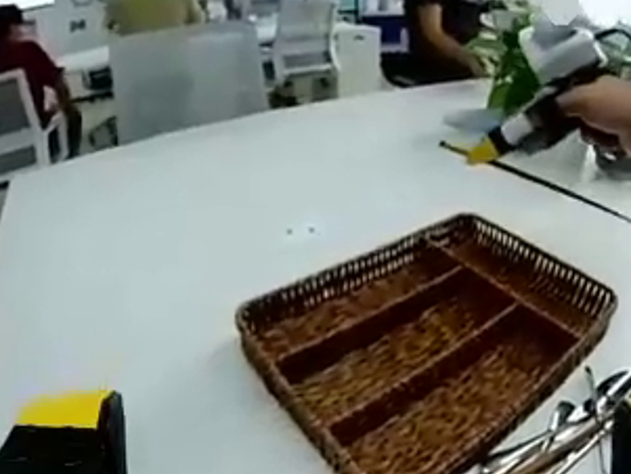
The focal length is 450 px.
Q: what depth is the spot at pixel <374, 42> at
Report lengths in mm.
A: 2986
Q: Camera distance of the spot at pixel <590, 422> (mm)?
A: 340
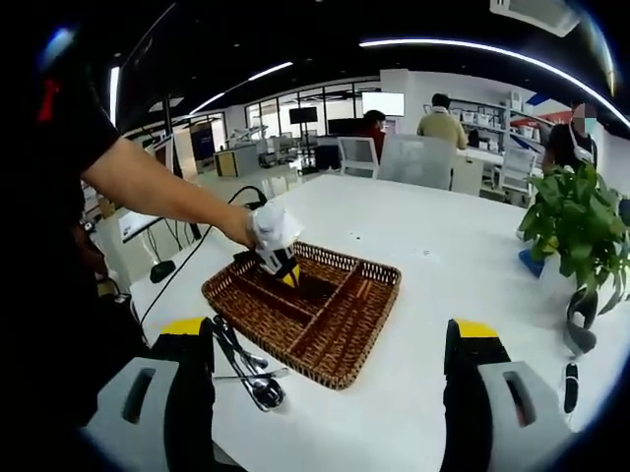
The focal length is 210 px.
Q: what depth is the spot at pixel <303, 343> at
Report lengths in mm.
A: 292
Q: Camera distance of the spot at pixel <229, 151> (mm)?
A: 4572
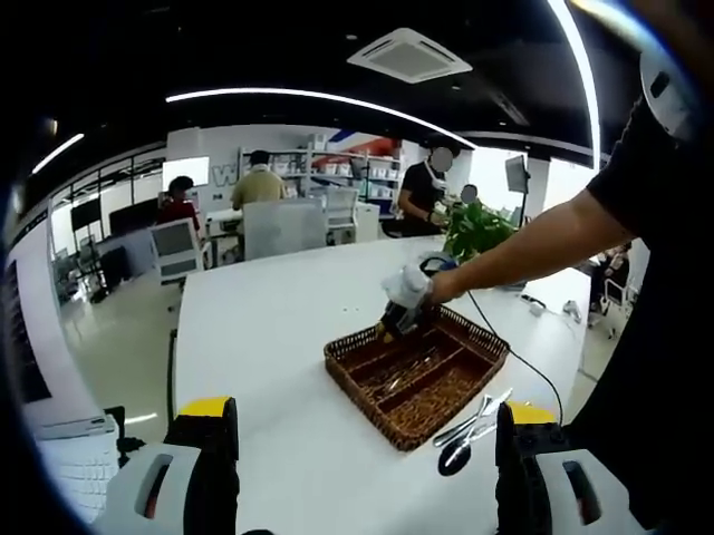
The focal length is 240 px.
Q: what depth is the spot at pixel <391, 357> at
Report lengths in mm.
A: 459
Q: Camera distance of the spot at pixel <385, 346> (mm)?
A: 517
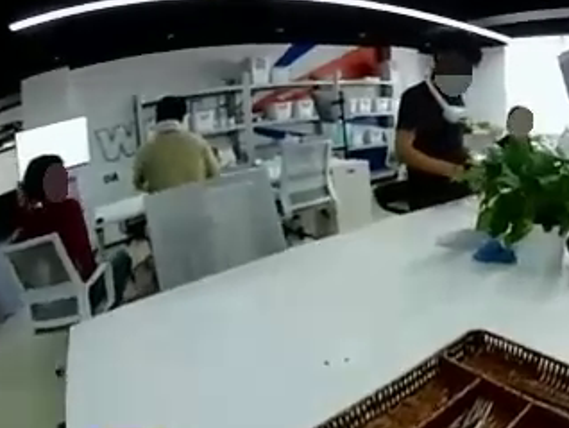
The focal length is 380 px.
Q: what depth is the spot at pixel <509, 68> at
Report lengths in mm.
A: 4626
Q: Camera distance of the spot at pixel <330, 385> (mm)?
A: 543
